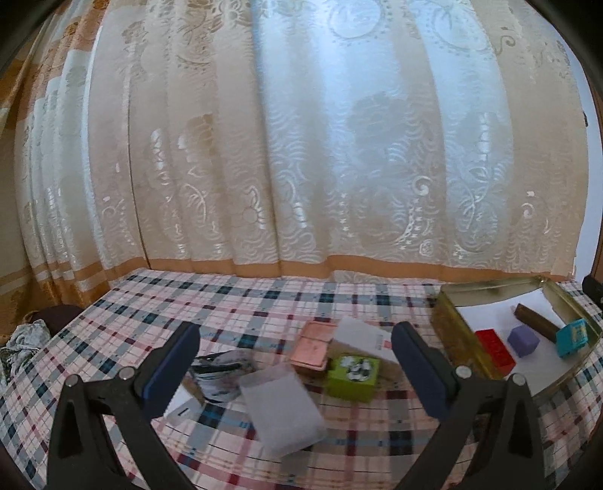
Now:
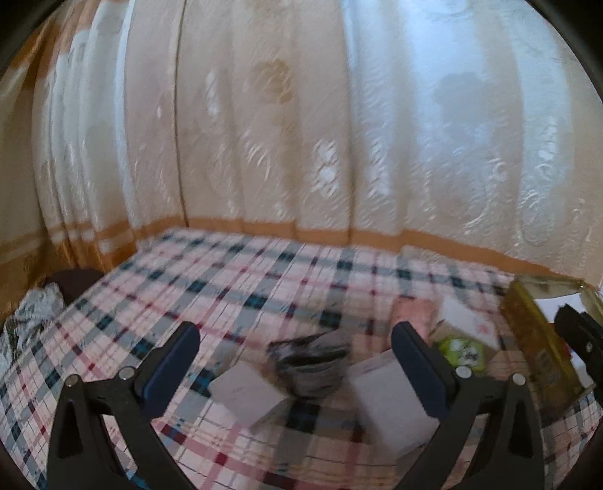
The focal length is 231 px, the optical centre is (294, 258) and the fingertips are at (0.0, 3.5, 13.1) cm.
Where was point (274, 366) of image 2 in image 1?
[189, 375]
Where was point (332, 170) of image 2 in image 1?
[254, 211]
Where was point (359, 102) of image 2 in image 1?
[269, 147]
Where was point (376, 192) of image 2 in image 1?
[293, 226]
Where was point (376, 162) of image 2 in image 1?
[288, 200]
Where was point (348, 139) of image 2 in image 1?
[266, 180]
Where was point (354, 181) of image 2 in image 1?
[275, 218]
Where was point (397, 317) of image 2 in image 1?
[305, 337]
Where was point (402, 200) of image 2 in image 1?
[321, 230]
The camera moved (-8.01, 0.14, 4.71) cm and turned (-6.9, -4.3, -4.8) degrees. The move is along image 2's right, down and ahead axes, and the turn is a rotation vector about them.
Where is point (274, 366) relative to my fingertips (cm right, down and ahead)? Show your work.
Match in image 1: (189, 375)
Lens distortion: too large to triangulate
Depth ≈ 15.8 cm
Right of the camera ≈ -1.5 cm
Down from the camera ≈ 8.1 cm
Offset = (right, down, depth) - fingertips = (-1.5, 8.1, 15.8) - (0.0, 3.5, 13.1) = (-1.5, 4.6, 2.7) cm
Between the fingers? no
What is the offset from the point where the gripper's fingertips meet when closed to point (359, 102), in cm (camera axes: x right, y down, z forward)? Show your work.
Match in image 1: (269, 147)
Lens distortion: too large to triangulate
Depth ≈ 23.1 cm
Right of the camera ≈ 8.0 cm
Down from the camera ≈ -19.3 cm
Offset = (right, down, depth) - fingertips = (8.0, -19.3, 23.1) - (0.0, 3.5, 13.1) = (8.0, -22.8, 10.0) cm
Between the fingers? no
